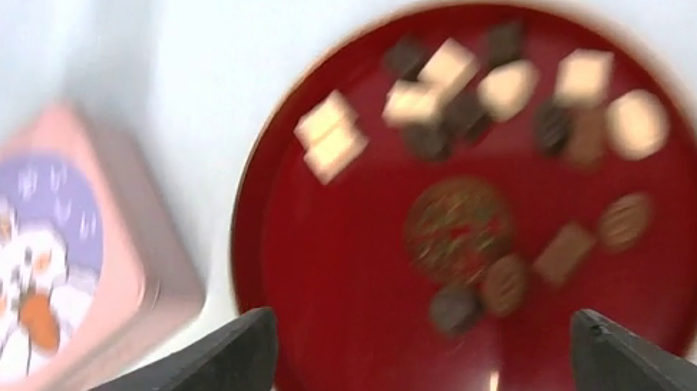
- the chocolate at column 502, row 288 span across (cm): 2.6
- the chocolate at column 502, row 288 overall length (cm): 3.7
